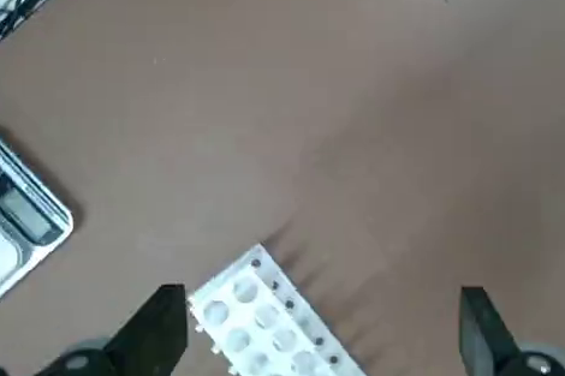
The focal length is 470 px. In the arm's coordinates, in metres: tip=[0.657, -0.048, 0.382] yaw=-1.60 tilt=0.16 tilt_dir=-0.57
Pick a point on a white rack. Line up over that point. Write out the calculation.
White rack: at (279, 334)
Spot straight below the gripper: (321, 190)
Offset right in the image: about -0.041 m
Offset up in the image: about -0.129 m
Image right, in the arm's axes = (cos(yaw), sin(yaw)) = (cos(-1.60), sin(-1.60)) = (-0.029, -1.000)
Image up, in the arm's axes = (-sin(yaw), cos(yaw)) = (1.000, -0.029)
Move = offset right * image right + offset up * image up = -0.041 * (-0.029, -1.000) + (-0.129) * (1.000, -0.029) = (-0.128, 0.045) m
Target = tip + move = (0.657, -0.048) + (-0.128, 0.045) = (0.529, -0.003) m
Length of the move = sqrt((-0.128)^2 + 0.045^2) = 0.136 m
Lined up to begin with (within 0.02 m)? 0.136 >= 0.02, so no
